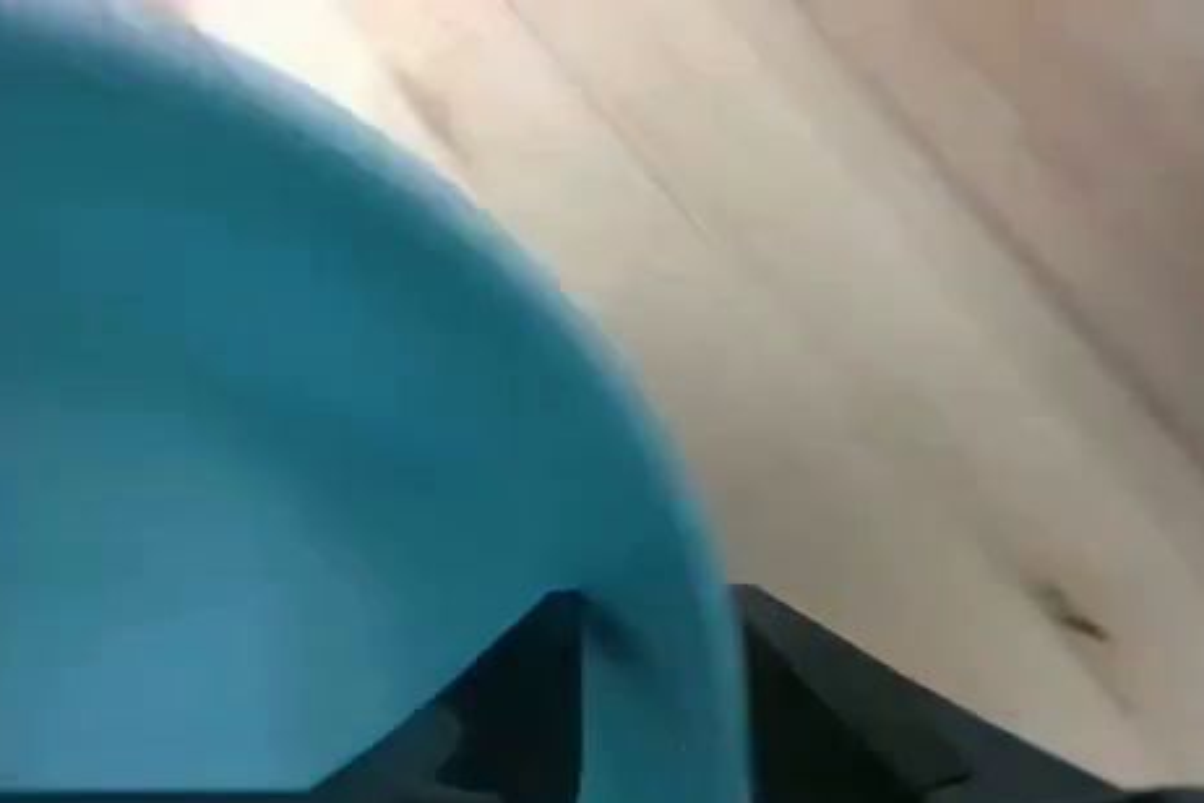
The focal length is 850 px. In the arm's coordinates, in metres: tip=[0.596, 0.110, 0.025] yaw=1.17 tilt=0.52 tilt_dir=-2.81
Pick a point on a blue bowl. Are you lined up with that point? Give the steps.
Blue bowl: at (191, 439)
Going straight down, the gripper lands at: (646, 625)
Offset right in the picture: about -0.072 m
Offset up in the picture: about 0.026 m
Picture right, in the arm's axes = (cos(yaw), sin(yaw)) = (cos(1.17), sin(1.17)) = (0.390, 0.921)
Picture up, in the arm's axes = (-sin(yaw), cos(yaw)) = (-0.921, 0.390)
Move = offset right * picture right + offset up * picture up = -0.072 * (0.390, 0.921) + 0.026 * (-0.921, 0.390) = (-0.052, -0.056) m
New position = tip + move = (0.596, 0.110) + (-0.052, -0.056) = (0.544, 0.054) m
Distance to move = sqrt((-0.052)^2 + (-0.056)^2) = 0.076 m
Lined up (within 0.02 m)? 0.076 >= 0.02, so no
